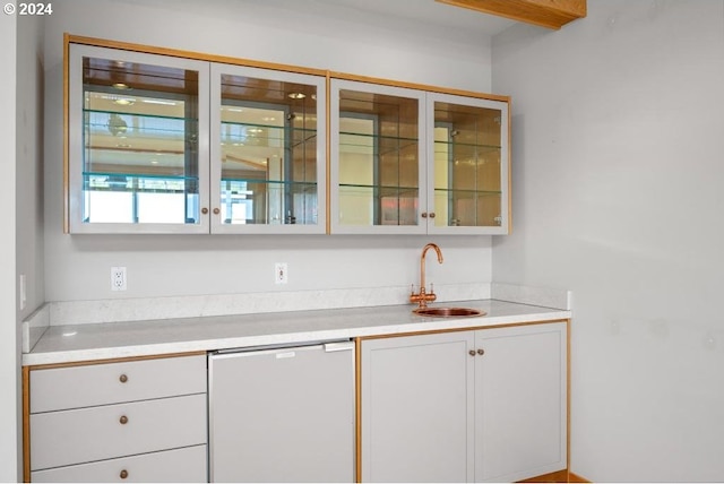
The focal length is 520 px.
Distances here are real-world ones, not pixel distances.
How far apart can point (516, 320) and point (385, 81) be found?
136 cm

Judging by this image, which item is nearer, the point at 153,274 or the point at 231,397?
the point at 231,397

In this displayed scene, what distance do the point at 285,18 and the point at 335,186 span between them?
3.20 ft

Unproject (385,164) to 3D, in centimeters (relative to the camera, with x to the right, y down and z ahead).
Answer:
(12, -40, 271)

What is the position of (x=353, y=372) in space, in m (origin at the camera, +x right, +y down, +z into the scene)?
(-0.04, 0.56, 2.22)

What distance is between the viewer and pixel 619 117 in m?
2.49

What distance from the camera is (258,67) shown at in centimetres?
236

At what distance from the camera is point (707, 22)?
83.5 inches

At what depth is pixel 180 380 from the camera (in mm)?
1933

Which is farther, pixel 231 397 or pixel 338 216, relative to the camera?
pixel 338 216

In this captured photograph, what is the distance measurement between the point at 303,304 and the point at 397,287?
22.6 inches

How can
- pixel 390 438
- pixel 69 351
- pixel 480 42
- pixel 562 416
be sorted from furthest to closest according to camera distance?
pixel 480 42
pixel 562 416
pixel 390 438
pixel 69 351

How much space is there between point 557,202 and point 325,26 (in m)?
1.59

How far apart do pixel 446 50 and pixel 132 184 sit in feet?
6.58

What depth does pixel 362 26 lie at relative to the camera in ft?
9.62

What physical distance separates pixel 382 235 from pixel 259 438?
135 cm

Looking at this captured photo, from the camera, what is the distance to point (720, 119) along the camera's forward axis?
2074 millimetres

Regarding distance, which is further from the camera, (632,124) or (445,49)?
(445,49)

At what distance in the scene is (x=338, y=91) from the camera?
252 centimetres

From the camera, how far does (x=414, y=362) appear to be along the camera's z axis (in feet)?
7.70

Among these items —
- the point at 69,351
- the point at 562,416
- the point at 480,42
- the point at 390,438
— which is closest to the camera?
the point at 69,351

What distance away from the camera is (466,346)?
8.06 ft

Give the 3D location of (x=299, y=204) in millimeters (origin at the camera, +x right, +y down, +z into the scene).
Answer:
(-300, -181, 2488)
